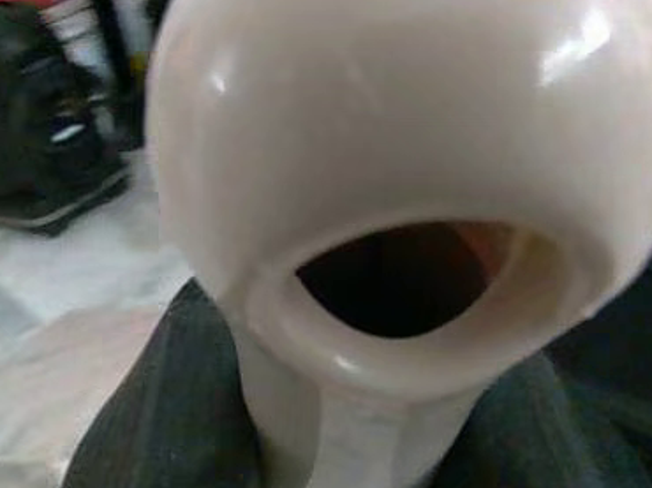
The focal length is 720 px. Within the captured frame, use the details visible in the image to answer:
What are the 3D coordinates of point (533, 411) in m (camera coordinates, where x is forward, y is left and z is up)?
(0.068, -0.019, -0.015)

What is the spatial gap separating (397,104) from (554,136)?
13 millimetres

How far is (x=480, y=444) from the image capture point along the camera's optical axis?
6.6 centimetres

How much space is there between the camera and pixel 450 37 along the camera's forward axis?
5.5 cm

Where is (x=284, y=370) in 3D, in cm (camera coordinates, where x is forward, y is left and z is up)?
(5.7, 0.3, -1.0)

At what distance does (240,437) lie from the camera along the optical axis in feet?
0.211

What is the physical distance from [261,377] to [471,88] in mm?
28

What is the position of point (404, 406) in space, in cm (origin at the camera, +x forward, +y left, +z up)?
(5.8, -0.6, -1.3)

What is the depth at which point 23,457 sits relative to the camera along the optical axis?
0.951 metres

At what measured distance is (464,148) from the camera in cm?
5.6

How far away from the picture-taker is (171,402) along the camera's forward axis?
0.212 ft

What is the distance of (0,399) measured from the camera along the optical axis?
1026 mm

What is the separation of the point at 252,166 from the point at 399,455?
29 millimetres

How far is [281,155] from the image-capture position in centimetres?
5.6

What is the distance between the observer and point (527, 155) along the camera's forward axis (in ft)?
0.187
